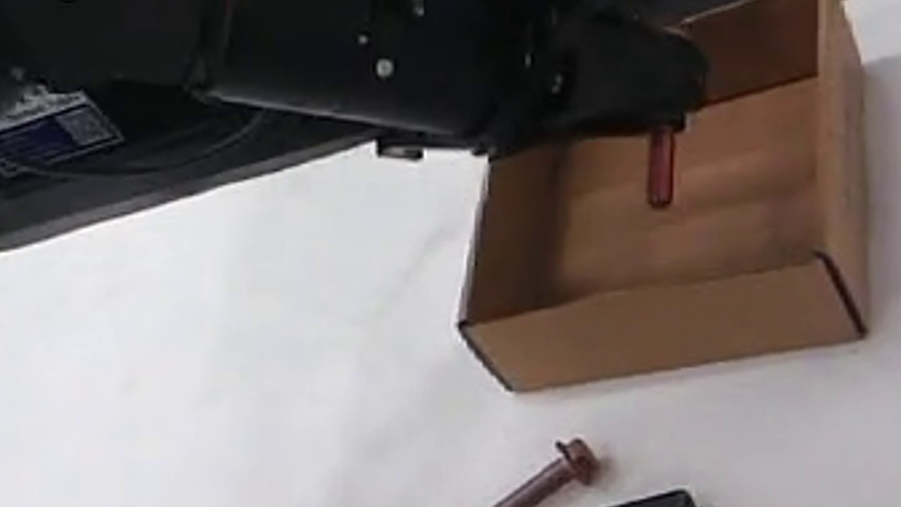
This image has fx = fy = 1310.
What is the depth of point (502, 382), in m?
0.540
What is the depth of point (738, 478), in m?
0.472
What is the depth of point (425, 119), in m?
0.437
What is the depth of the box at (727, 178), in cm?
51.7
